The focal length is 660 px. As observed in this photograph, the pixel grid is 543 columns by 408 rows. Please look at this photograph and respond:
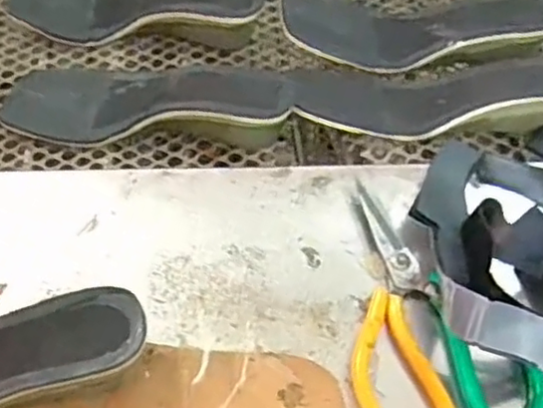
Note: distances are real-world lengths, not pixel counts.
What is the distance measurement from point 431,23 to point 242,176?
24.0 cm

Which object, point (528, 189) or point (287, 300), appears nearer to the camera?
point (287, 300)

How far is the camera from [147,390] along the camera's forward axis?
1.258 feet

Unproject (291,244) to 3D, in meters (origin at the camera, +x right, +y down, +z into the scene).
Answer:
(0.013, 0.028, 0.455)

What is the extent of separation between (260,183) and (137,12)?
0.774 ft

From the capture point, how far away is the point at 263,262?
44.5 centimetres

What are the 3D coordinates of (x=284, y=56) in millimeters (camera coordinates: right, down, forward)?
(10, -128, 590)

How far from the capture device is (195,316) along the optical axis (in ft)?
1.367

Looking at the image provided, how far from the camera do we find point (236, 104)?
0.516 metres

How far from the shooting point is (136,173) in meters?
0.487

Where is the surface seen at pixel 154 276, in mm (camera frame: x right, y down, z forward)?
(-78, 49, 435)

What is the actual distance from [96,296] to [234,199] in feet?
0.451

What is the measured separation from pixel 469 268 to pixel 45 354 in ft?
0.906

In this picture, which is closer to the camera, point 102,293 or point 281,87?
point 102,293

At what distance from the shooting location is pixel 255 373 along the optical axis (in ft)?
1.297

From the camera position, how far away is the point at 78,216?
1.488ft

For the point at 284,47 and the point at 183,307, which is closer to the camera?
the point at 183,307

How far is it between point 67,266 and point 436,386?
0.246m

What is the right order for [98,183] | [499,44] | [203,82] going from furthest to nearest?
[499,44] > [203,82] > [98,183]

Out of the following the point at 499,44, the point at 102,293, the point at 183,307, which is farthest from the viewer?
the point at 499,44

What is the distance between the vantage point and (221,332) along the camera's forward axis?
0.411 m

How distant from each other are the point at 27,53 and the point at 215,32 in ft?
0.567

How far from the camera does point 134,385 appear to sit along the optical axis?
15.14 inches
